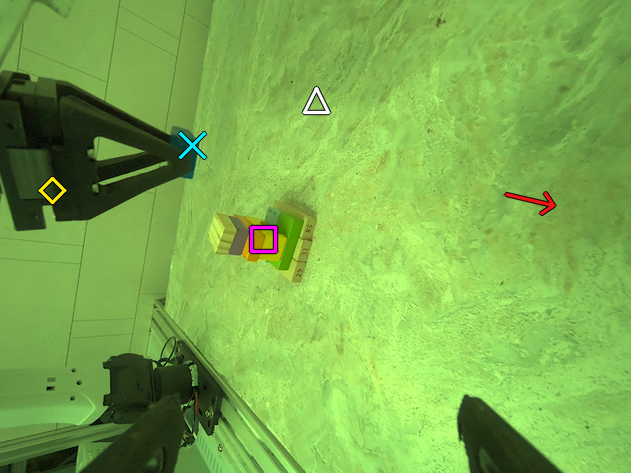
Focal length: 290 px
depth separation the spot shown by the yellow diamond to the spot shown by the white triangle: 214 millimeters
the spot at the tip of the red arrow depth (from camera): 186 millimeters
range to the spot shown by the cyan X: 234 millimeters
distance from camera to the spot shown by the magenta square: 319 millimeters
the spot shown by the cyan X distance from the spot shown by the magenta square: 117 millimeters
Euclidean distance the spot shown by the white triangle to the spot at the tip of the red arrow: 284 millimeters
